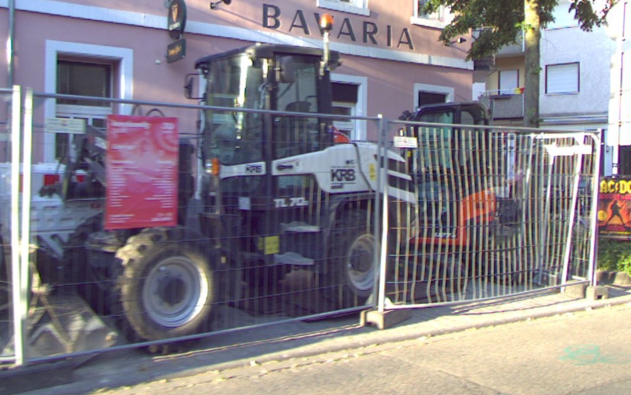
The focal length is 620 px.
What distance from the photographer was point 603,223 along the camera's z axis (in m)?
9.76

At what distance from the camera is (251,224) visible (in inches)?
270

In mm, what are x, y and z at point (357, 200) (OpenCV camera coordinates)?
(456, 26, 7012)

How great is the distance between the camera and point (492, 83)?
106 feet

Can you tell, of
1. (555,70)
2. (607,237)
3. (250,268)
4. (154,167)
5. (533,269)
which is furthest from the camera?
(555,70)

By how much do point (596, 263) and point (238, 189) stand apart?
6047 millimetres

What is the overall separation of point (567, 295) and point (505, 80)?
2585 cm

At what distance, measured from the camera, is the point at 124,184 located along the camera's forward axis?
4.59 metres

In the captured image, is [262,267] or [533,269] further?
[533,269]

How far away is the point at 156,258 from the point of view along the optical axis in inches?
197

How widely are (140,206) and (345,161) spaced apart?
8.38 feet

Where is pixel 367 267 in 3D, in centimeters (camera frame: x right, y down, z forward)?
(52, 67, 641)

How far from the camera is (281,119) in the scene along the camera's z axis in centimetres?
552

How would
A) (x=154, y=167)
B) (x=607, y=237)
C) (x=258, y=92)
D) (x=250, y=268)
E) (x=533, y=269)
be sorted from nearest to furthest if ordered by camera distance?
(x=154, y=167), (x=258, y=92), (x=250, y=268), (x=533, y=269), (x=607, y=237)

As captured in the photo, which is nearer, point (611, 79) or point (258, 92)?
point (258, 92)

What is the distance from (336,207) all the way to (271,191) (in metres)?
0.75

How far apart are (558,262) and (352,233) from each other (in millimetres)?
3419

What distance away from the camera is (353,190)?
21.5ft

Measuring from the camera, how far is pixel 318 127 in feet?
21.3

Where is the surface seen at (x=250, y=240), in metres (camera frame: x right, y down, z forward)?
(-0.73, 0.45, 6.79)

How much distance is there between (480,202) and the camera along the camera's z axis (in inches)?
341

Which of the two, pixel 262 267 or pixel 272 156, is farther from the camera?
pixel 262 267

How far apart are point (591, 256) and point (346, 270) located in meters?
4.77
